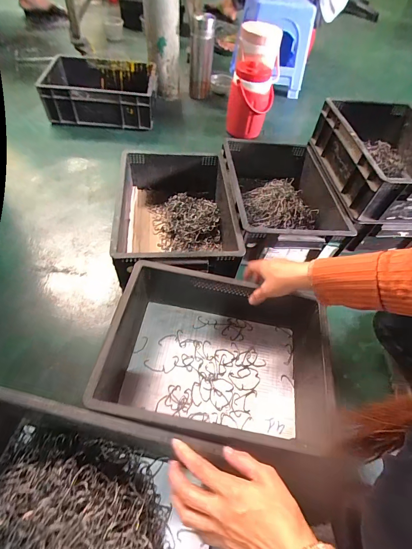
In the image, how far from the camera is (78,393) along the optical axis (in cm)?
50.9

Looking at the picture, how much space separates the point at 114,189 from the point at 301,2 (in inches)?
38.97

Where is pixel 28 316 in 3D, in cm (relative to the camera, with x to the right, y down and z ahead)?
(-35.7, 8.4, 58.8)

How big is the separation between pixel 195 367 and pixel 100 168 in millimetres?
626

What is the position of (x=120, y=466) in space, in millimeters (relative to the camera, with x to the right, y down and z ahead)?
(-121, 273, 417)

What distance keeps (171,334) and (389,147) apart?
0.72m

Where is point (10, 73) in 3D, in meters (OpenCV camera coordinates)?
(-0.749, -0.771, 1.122)

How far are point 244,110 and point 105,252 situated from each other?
63.6cm

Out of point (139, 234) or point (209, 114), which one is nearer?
point (139, 234)

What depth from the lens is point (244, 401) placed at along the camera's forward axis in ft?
1.65

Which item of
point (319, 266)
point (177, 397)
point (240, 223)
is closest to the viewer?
point (319, 266)

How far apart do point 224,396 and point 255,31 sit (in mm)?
1100

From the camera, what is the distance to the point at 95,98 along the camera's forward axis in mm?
896

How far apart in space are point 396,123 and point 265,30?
0.53m

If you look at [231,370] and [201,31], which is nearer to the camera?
[231,370]

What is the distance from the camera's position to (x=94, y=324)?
1.892ft

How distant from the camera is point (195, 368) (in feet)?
1.73

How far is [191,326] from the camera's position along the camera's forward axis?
57.3 centimetres

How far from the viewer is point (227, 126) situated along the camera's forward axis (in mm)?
1018

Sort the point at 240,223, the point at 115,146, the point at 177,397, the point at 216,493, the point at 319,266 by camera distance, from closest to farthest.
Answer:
the point at 216,493 < the point at 319,266 < the point at 177,397 < the point at 240,223 < the point at 115,146

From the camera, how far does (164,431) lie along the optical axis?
356 millimetres

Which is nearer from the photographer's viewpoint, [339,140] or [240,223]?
[240,223]

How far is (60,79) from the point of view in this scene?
1.04 meters
